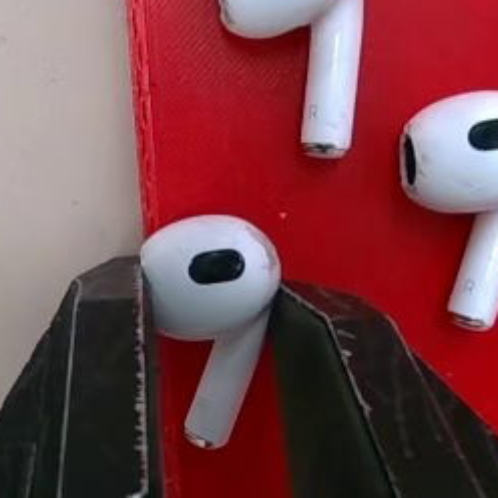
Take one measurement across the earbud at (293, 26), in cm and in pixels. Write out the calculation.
Physical span: about 1.6 cm
Endpoints: (225, 26), (360, 26)
Span in the image = 360 - 225 = 135 px
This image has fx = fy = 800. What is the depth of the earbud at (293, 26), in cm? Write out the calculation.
Depth = focal length * physical span / span in the image = 800 * 1.6 / 135 = 9.5 cm
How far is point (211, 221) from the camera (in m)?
0.09
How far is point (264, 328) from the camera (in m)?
0.10
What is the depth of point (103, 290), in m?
0.09
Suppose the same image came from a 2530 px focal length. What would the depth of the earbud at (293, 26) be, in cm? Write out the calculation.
Depth = focal length * physical span / span in the image = 2530 * 1.6 / 135 = 30.0 cm
